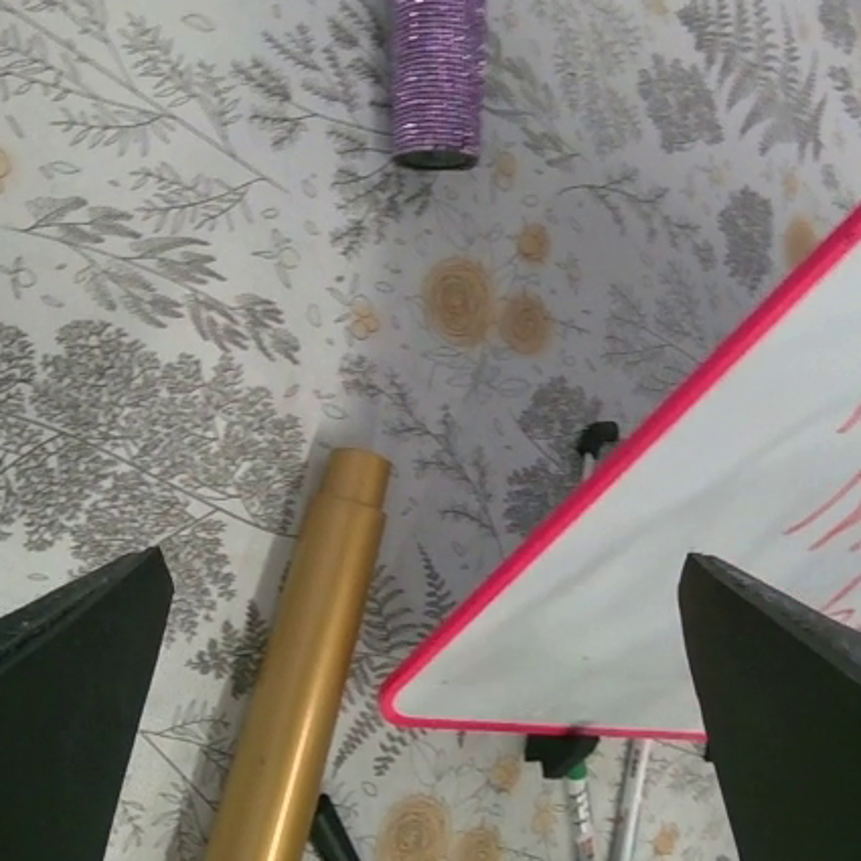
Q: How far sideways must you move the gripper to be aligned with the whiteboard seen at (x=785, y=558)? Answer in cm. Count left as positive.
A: -14.0
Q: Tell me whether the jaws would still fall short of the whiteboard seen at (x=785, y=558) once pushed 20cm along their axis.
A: No
